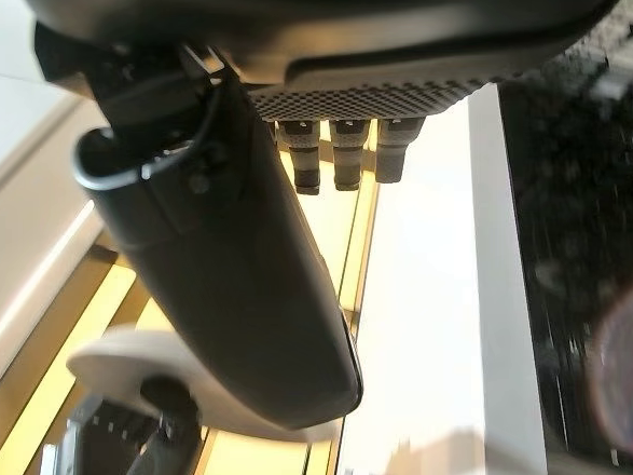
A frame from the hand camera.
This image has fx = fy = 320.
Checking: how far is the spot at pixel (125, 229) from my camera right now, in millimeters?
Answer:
52
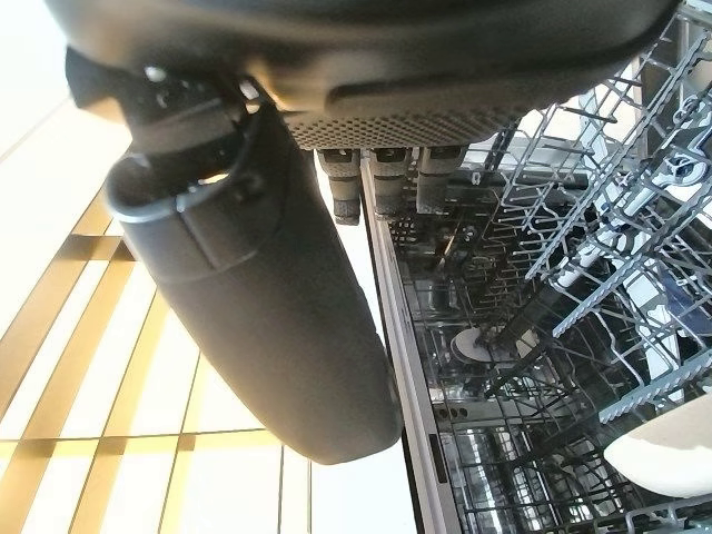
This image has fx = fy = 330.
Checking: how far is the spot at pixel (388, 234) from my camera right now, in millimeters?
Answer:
475
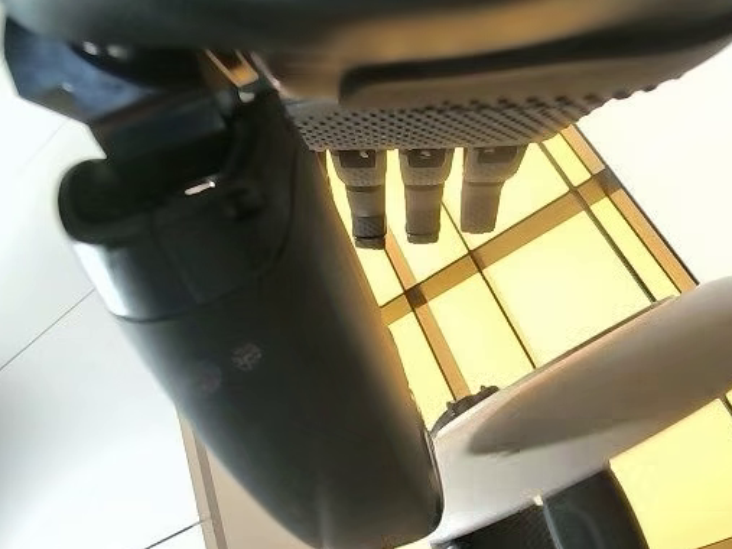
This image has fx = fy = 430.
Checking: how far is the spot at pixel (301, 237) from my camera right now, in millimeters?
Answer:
54
